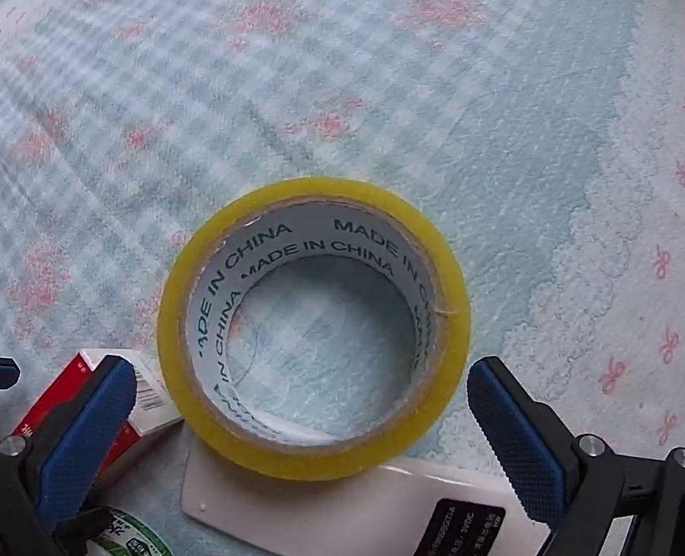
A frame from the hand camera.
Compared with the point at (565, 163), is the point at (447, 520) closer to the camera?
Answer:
Yes
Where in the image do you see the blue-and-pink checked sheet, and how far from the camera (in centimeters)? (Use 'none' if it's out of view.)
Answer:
(299, 36), 18 centimetres
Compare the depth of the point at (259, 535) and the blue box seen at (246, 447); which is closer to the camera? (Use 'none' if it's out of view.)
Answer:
none
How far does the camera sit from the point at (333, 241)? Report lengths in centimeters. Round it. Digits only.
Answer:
15
